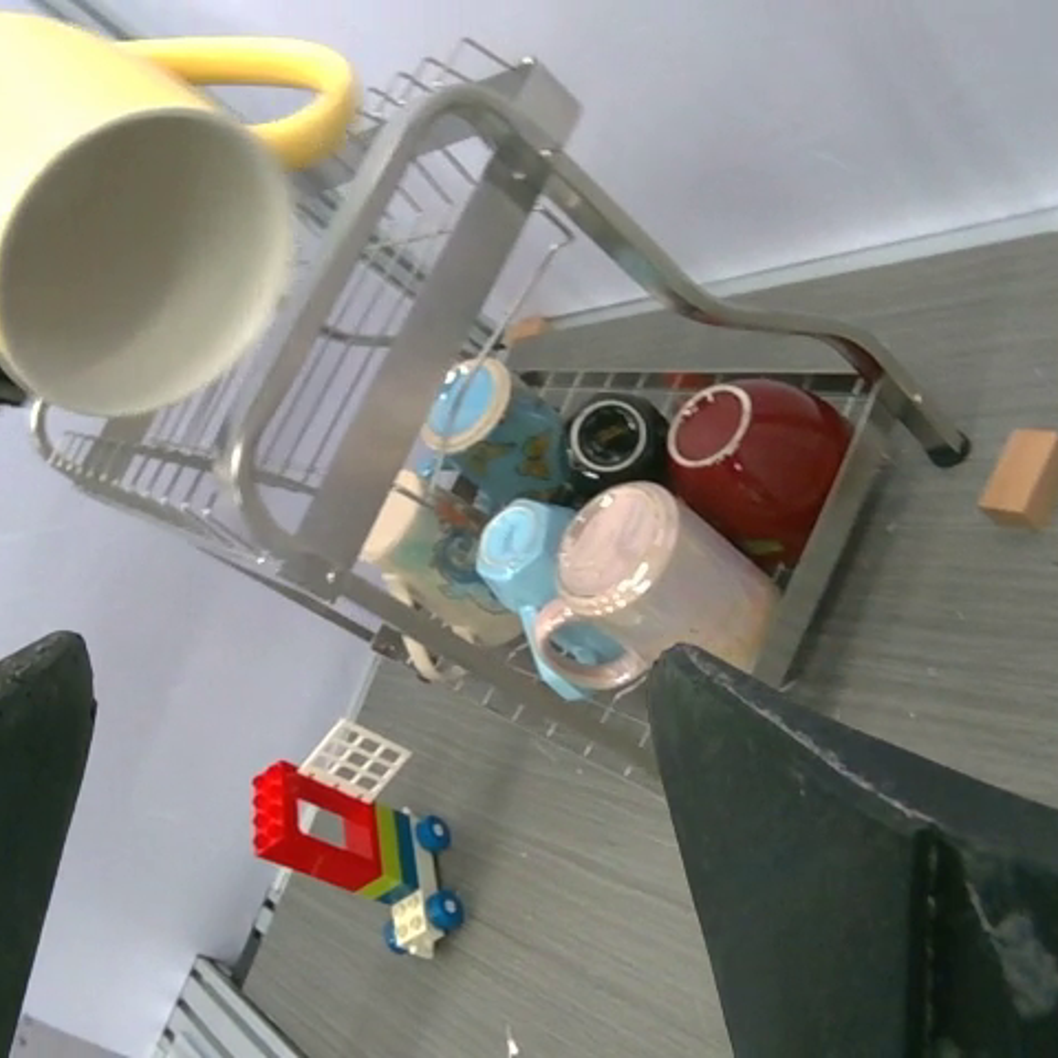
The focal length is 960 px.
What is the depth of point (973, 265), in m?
0.63
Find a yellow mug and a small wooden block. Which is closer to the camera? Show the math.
Yellow mug: pixel (98, 197), depth ≈ 21.0 cm
Small wooden block: pixel (1032, 472), depth ≈ 51.6 cm
Compare the depths: 21.0 < 51.6
Answer: yellow mug
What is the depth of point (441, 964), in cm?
70.8
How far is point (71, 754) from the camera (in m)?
0.14
